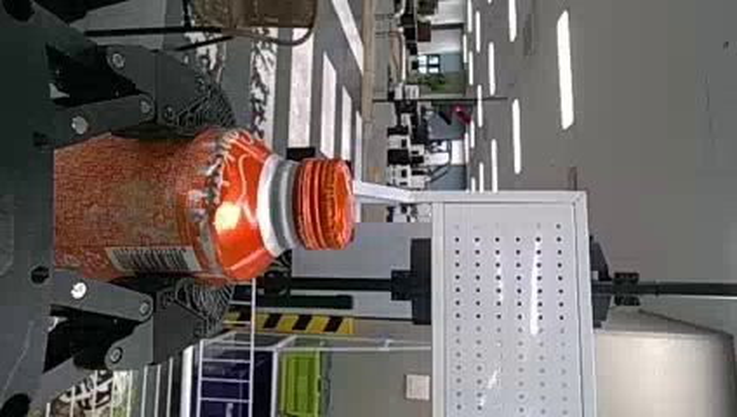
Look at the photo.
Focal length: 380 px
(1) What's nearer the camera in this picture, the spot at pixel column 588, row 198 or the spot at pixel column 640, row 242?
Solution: The spot at pixel column 640, row 242
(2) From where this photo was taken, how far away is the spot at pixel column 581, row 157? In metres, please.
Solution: ~3.59 m
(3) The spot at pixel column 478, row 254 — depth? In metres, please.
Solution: ~0.48 m
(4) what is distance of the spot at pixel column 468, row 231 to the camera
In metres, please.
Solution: ~0.48 m
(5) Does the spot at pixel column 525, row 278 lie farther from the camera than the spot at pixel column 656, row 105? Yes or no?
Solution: No
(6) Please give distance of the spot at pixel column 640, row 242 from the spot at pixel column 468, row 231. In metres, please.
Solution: ~2.72 m
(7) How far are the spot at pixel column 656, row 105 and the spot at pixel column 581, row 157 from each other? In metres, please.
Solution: ~1.17 m
